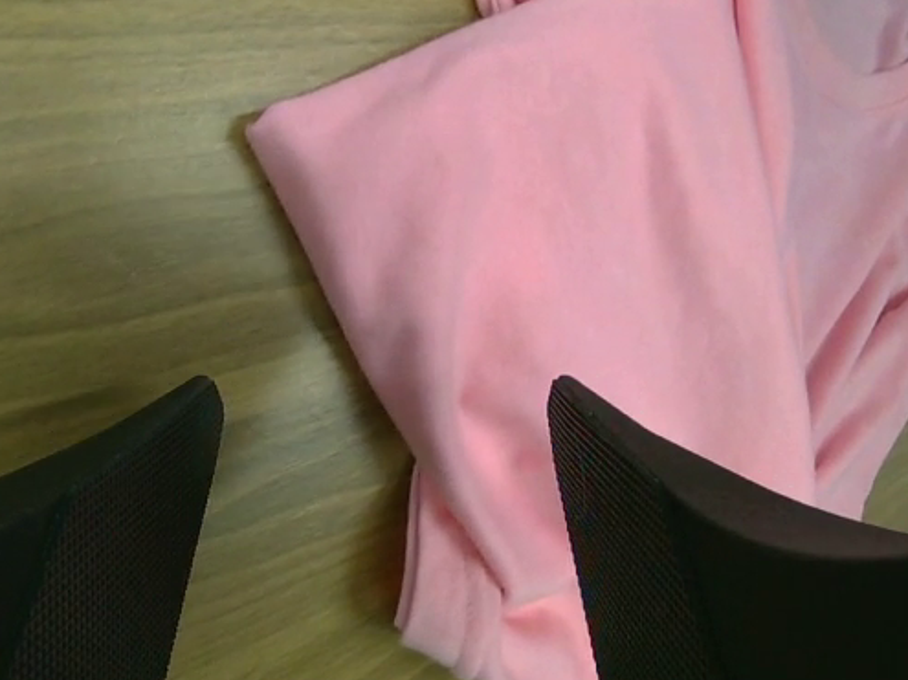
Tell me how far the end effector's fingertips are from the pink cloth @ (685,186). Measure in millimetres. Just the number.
119
